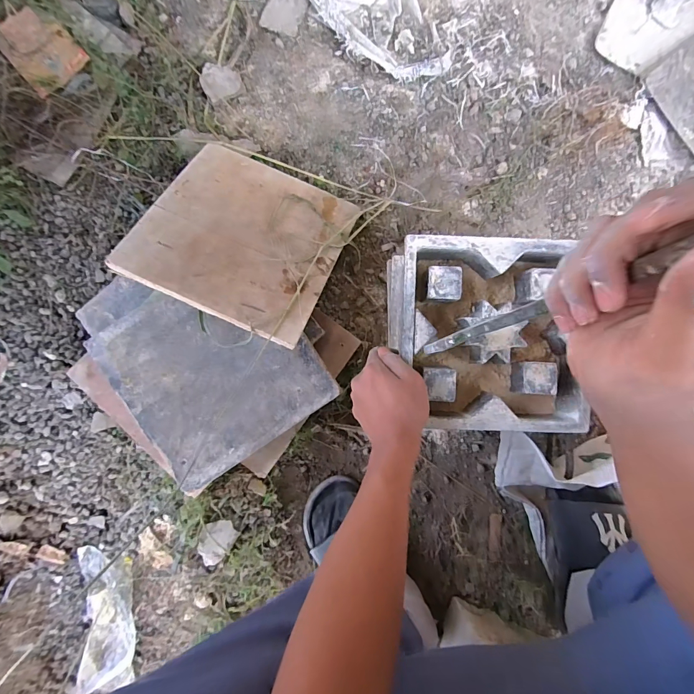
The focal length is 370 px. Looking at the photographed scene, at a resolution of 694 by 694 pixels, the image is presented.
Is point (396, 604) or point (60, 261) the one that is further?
point (60, 261)

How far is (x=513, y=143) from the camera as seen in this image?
22.25 inches

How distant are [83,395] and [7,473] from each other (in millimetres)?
165

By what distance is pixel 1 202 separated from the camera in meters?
0.529

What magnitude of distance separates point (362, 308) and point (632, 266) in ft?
1.380

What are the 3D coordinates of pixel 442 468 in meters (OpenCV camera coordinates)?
(0.150, 0.190, 0.580)

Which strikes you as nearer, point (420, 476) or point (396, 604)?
point (396, 604)

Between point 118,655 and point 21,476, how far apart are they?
309 mm

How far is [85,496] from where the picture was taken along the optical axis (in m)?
0.559

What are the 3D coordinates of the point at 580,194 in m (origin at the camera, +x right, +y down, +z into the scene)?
(0.359, -0.234, 0.567)

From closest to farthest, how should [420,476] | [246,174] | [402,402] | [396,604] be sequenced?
[396,604] < [402,402] < [246,174] < [420,476]

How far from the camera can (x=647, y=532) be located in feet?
0.826

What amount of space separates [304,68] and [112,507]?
2.386ft

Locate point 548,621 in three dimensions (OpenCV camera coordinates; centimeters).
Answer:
(30.7, 41.8, 56.4)

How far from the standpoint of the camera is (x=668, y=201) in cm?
13.7

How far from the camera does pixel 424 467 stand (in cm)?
58.0

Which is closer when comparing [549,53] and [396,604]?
[396,604]

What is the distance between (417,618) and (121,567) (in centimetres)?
43.8

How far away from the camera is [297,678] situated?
23.8 cm

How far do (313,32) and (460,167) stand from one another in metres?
0.301

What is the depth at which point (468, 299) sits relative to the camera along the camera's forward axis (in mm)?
482

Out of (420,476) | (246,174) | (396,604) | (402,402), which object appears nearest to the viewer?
(396,604)

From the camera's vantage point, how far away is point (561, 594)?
555 millimetres
